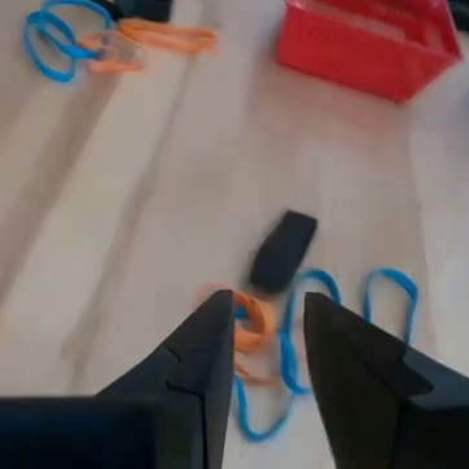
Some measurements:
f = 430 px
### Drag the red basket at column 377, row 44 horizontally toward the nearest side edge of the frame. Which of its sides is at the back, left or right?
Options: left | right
left

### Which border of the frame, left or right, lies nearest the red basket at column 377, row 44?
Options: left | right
right

